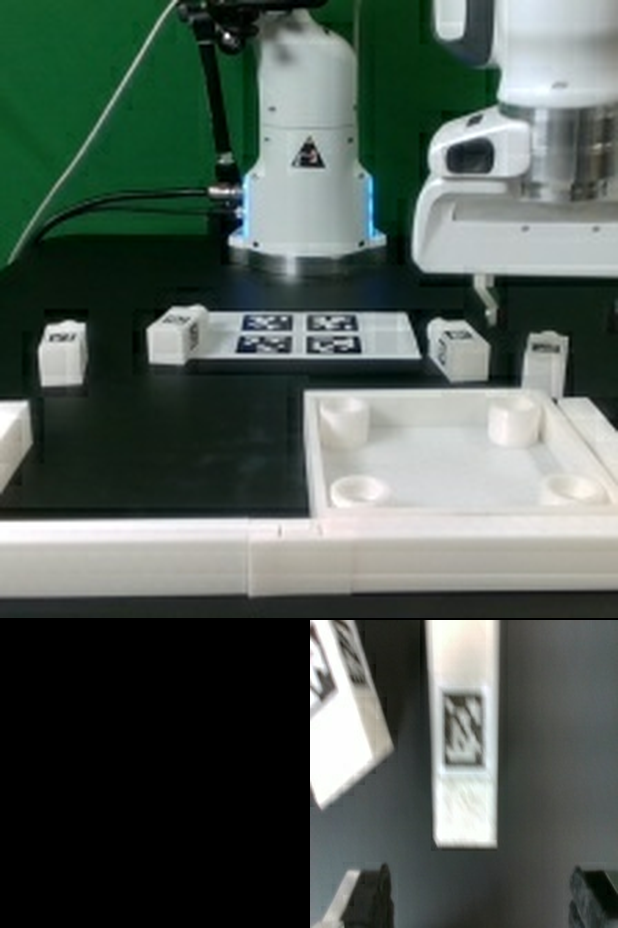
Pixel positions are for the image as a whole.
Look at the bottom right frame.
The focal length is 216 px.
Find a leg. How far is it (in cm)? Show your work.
Pixel: (464, 737)
Endpoints: (431, 734), (496, 734)
Span in pixels = 496 - 431 = 65 px
Physical span ~ 3.0 cm
Distance = focal length * physical span / span in pixels = 216 * 3.0 / 65 = 10.0 cm
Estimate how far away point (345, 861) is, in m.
0.137
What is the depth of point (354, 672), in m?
0.106
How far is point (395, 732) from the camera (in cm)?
13.0
